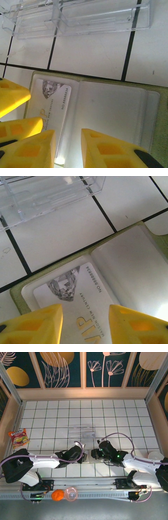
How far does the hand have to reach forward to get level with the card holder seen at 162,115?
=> 0.025 m
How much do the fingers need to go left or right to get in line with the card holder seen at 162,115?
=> 0.081 m right
